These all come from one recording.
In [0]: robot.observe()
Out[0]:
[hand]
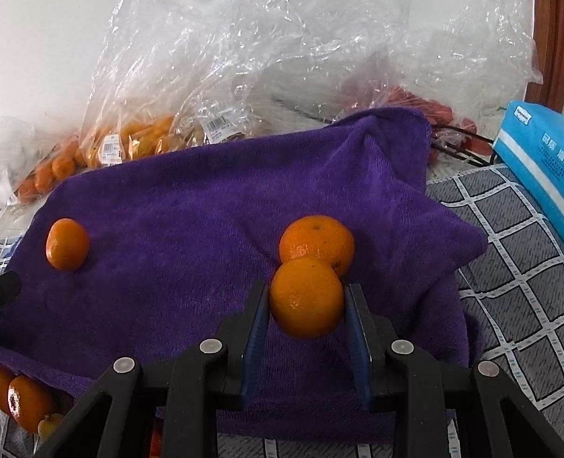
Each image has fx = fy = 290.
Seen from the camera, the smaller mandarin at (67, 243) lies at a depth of 18.3 centimeters.
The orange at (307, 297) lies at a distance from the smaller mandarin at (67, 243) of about 19.5 centimeters.
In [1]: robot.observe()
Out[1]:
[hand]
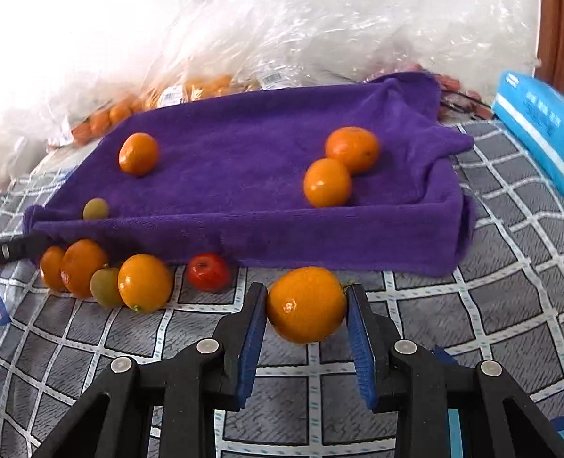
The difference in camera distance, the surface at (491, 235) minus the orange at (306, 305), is 3.8 centimeters.
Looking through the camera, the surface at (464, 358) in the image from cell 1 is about 10.7 centimeters away.
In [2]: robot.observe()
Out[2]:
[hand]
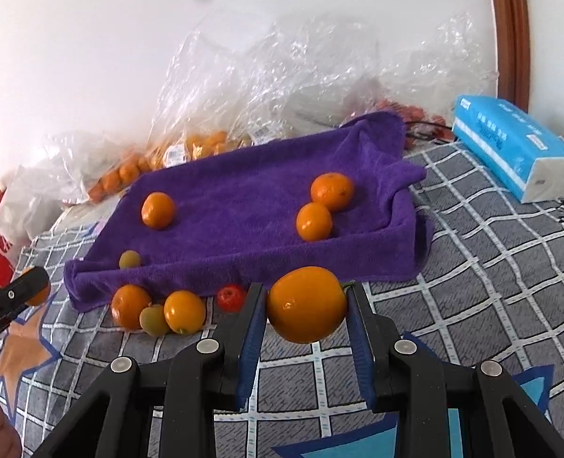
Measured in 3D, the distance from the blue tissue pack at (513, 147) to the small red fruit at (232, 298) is 28.8 centimeters.
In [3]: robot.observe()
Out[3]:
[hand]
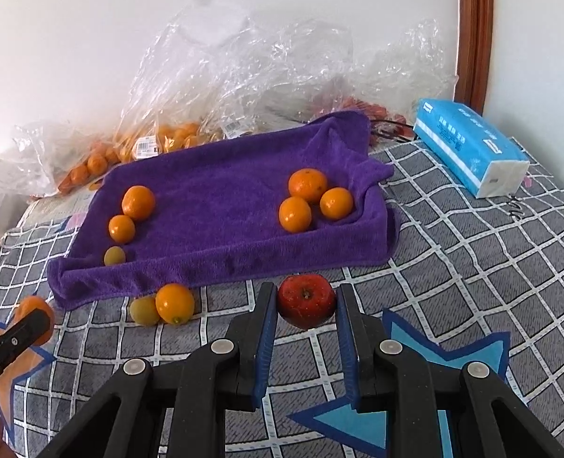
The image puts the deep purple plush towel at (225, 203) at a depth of 32.8 centimeters.
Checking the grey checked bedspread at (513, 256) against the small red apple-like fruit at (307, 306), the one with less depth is the small red apple-like fruit.
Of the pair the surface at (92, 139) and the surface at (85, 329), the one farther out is the surface at (92, 139).
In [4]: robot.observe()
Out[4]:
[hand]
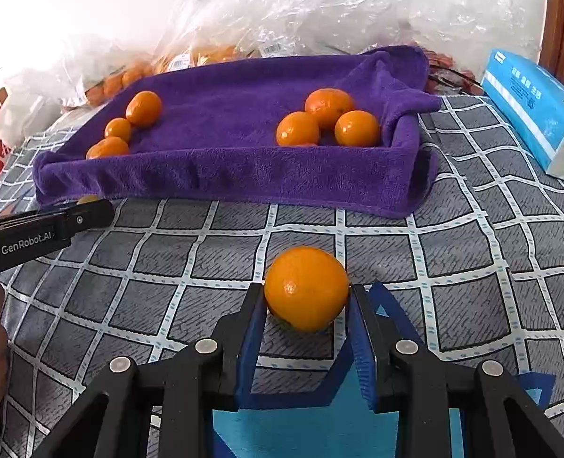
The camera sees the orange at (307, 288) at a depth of 10.4 centimeters.
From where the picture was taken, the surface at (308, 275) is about 10.5 centimeters away.
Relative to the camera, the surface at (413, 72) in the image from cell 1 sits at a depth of 25.9 centimeters.
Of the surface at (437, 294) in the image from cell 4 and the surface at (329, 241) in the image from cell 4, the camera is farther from the surface at (329, 241) in the image from cell 4.
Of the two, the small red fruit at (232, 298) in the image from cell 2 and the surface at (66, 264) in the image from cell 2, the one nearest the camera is the small red fruit at (232, 298) in the image from cell 2.
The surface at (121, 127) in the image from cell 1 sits 30.2 centimeters from the camera.
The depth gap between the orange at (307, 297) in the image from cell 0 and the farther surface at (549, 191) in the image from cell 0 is 3.7 centimeters.
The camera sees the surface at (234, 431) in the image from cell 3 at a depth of 15.4 centimeters.
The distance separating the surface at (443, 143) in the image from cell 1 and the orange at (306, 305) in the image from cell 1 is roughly 14.2 centimeters.
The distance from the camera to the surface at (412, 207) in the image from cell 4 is 16.1 centimeters.
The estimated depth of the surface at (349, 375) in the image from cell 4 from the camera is 10.8 centimeters.
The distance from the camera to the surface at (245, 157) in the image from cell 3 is 38.6 centimeters.
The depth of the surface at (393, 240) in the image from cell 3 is 25.2 centimeters.
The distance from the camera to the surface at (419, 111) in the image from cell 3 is 34.7 centimeters.
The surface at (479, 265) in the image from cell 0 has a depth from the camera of 15.4 centimeters.
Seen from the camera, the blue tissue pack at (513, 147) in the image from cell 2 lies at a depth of 20.4 centimeters.
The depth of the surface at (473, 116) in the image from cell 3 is 30.1 centimeters.
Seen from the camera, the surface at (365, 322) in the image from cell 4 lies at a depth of 8.9 centimeters.
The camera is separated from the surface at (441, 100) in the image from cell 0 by 26.3 centimeters.
